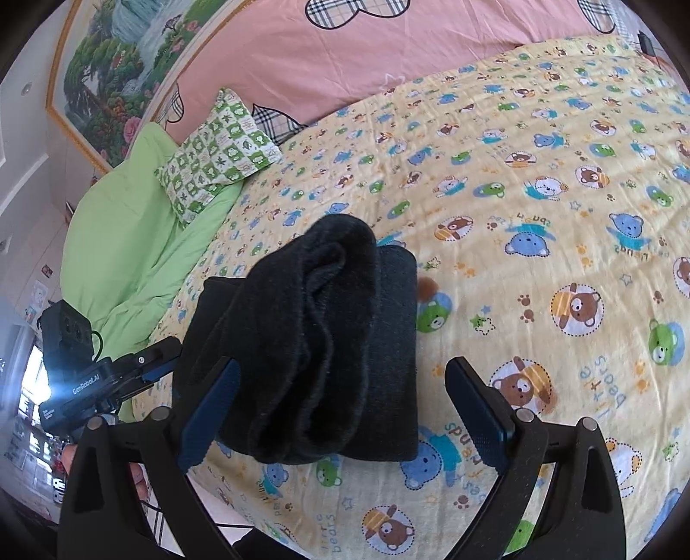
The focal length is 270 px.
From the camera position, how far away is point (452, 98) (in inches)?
11.55

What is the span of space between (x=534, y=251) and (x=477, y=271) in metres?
0.039

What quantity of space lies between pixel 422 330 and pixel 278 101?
0.588m

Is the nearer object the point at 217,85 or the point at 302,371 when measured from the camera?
the point at 302,371

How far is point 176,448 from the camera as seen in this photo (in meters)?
0.053

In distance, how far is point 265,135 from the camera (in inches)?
21.19

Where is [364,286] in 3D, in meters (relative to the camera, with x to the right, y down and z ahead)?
(0.009, 0.001, 0.116)

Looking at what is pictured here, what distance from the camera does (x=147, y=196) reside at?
1.906ft

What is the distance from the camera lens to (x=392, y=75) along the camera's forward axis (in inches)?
15.77

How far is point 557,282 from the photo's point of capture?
0.107m

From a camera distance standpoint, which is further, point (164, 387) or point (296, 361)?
point (164, 387)

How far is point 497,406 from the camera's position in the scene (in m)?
0.070

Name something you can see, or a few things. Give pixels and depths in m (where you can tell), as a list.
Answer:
- framed painting (116,73)
- pants (314,340): 0.107 m

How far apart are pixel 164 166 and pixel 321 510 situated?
851 millimetres

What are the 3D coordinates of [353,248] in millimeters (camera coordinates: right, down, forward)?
(5, -16, 119)

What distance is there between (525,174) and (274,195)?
1.353 ft

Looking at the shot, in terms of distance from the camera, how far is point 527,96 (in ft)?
0.678

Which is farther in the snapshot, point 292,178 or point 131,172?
point 131,172
